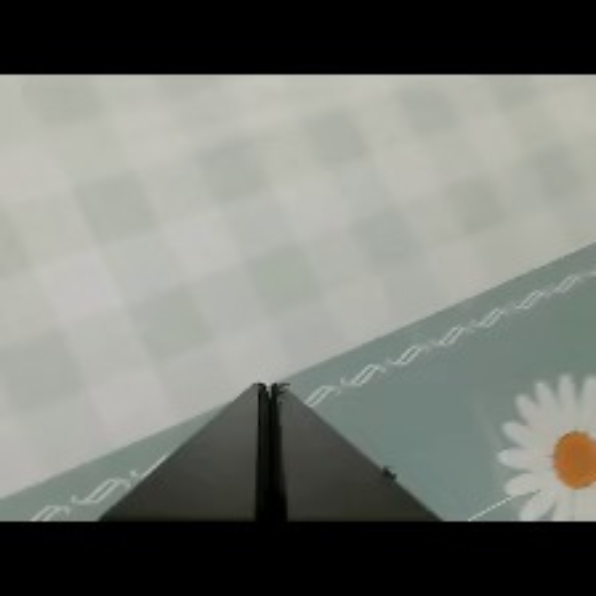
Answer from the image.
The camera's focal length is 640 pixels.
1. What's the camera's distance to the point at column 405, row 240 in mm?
Roughly 438 mm from the viewpoint.
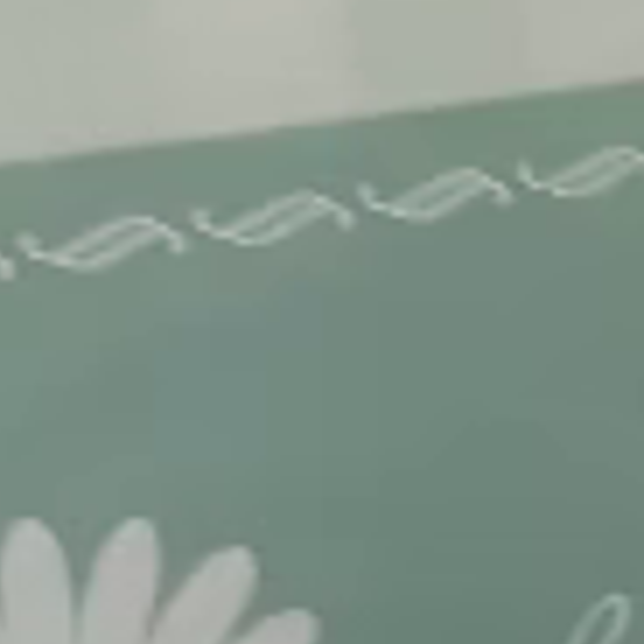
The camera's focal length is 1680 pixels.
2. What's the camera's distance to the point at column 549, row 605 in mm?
Roughly 355 mm from the viewpoint.
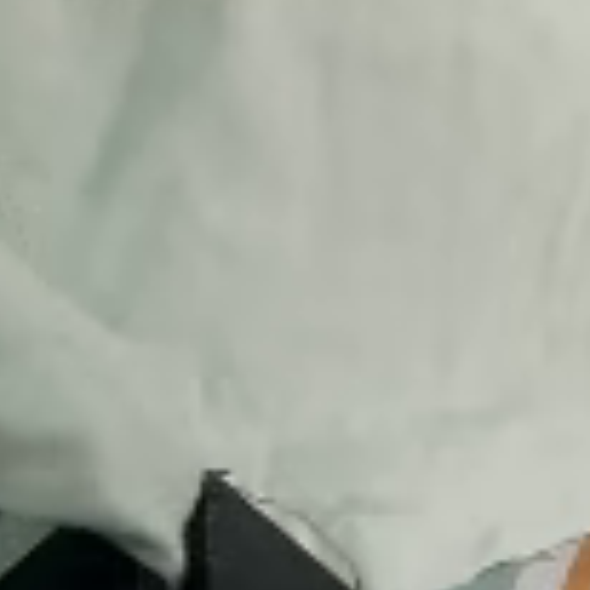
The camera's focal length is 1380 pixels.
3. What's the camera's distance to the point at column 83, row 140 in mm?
Roughly 234 mm from the viewpoint.
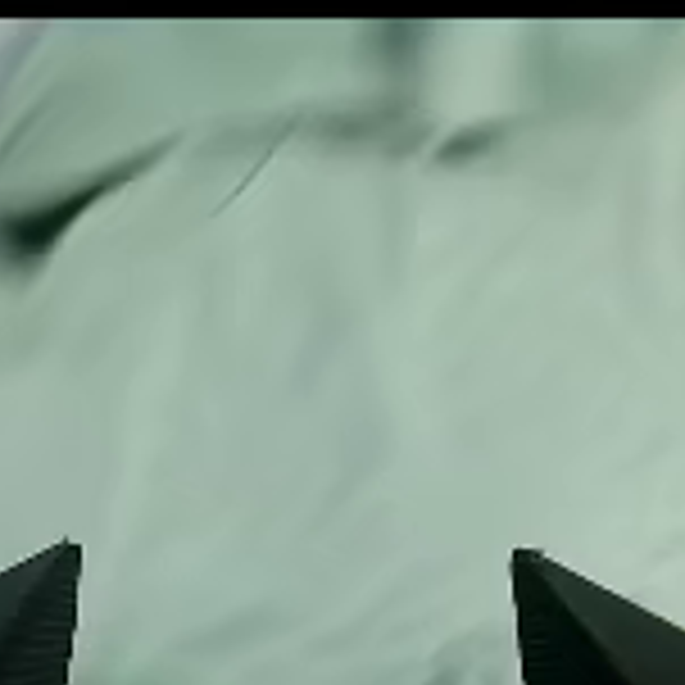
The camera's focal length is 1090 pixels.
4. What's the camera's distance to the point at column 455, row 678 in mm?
Roughly 410 mm from the viewpoint.
